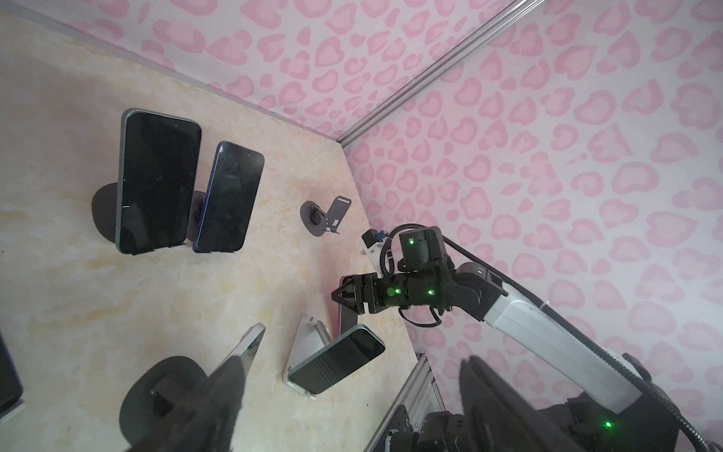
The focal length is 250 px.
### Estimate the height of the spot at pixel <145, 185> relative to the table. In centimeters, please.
9 cm

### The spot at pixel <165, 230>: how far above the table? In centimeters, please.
5 cm

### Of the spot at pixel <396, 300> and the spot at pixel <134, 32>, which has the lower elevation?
the spot at pixel <134, 32>

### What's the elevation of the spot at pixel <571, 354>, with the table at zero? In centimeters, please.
37 cm

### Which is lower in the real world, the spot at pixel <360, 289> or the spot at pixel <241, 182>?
the spot at pixel <241, 182>

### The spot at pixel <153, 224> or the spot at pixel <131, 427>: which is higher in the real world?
the spot at pixel <153, 224>

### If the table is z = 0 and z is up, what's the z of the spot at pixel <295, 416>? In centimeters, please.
0 cm

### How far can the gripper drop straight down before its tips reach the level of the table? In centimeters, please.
31 cm

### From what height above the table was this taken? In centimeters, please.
37 cm

